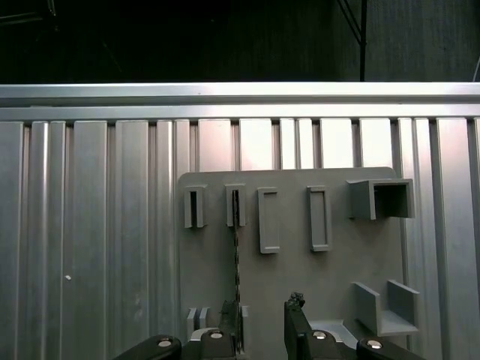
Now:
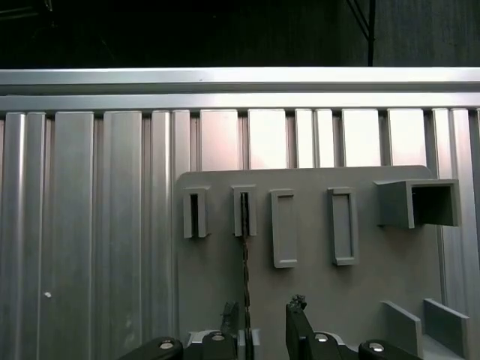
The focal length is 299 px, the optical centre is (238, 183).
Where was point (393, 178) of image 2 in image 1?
[362, 178]
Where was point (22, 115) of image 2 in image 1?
[45, 123]
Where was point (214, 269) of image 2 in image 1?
[210, 255]
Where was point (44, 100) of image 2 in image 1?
[64, 111]
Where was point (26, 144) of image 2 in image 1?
[49, 148]
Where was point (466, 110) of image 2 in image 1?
[427, 119]
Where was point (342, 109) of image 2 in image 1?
[320, 118]
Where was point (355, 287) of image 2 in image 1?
[330, 270]
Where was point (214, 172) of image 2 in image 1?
[210, 173]
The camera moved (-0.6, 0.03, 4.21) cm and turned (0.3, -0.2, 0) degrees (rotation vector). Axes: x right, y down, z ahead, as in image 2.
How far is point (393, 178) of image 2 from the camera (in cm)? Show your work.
In image 1: (362, 178)
Lens distortion: small
Corrected for the turn = (362, 178) rotated by (-0.3, 0.2, 0) degrees = (363, 180)
Disparity in x = 363 - 393 = -30 px
Pixels from centre = 363 - 238 = 125 px
Depth = (focal length × move right - pixels from centre × move ahead) / disparity = (299 × (-0.6) - 125 × 4.21) / (-30) = (-179.4 - 526.25) / (-30) = -705.65 / (-30) = 23.5 cm
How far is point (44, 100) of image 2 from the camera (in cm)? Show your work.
In image 1: (64, 111)
Lens distortion: small
Corrected for the turn = (64, 111) rotated by (-0.3, 0.2, 0) degrees = (66, 113)
Disparity in x = 66 - 44 = 22 px
Pixels from centre = 66 - 238 = -172 px
Depth = (focal length × move right - pixels from centre × move ahead) / disparity = (299 × (-0.6) - (-172) × 4.21) / 22 = (-179.4 - (-724.12)) / 22 = 544.72 / 22 = 24.8 cm
